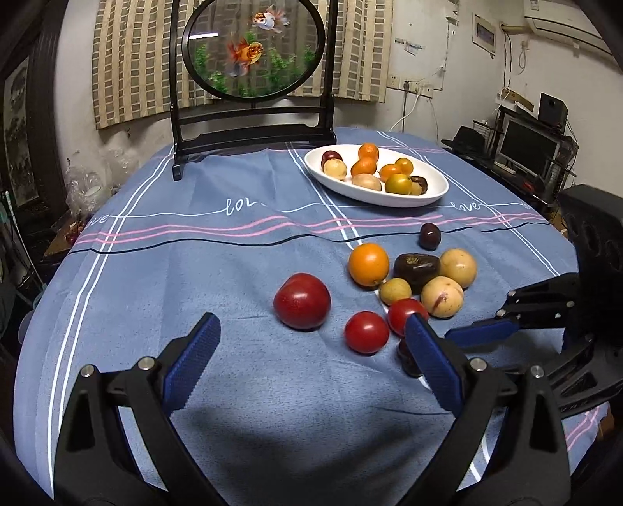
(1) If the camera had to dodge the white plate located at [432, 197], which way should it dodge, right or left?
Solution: Left.
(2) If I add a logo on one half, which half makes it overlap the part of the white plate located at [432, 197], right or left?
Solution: Right.
